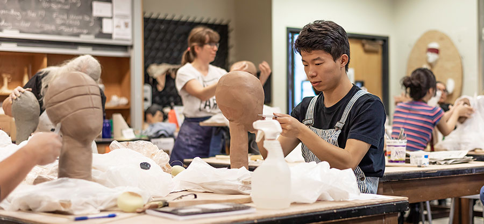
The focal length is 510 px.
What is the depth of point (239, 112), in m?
1.771
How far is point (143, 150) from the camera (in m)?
1.878
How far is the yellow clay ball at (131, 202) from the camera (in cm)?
132.0
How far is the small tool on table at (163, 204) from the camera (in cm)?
134.0
